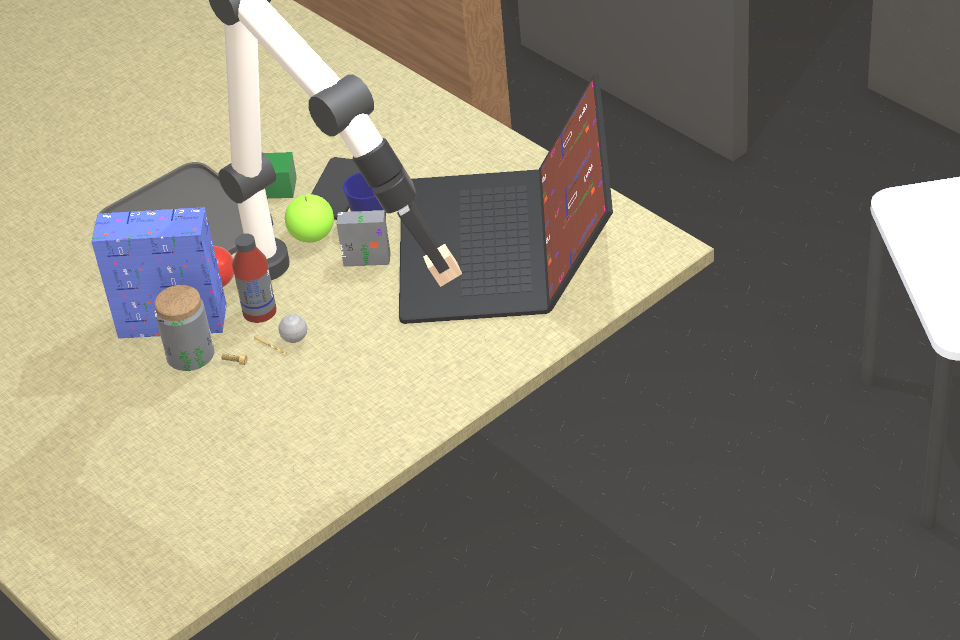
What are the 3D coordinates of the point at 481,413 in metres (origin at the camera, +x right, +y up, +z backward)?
(0.002, -0.139, -2.998)

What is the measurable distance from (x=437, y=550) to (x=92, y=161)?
0.939m

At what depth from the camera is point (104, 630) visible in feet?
9.022

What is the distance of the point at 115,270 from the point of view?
3.085 meters

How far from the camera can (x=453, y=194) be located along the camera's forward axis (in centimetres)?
336.1

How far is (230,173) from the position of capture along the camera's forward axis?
3.114 m

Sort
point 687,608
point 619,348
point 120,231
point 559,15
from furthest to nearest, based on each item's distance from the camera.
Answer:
1. point 559,15
2. point 619,348
3. point 687,608
4. point 120,231

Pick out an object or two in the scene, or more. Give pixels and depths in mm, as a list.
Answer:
- ball (292,328): 3112 mm

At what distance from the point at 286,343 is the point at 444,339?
24.7 cm

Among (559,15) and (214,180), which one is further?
(559,15)

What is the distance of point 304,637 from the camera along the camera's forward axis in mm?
3585

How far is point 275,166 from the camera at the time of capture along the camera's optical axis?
11.106 ft

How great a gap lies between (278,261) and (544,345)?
46.5cm

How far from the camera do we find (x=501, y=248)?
3248mm

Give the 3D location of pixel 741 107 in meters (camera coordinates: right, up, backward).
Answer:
(0.568, 0.461, -4.387)

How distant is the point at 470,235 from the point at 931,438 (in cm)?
89.6

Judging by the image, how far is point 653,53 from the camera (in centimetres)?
448.0

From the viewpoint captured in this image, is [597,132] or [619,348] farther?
[619,348]
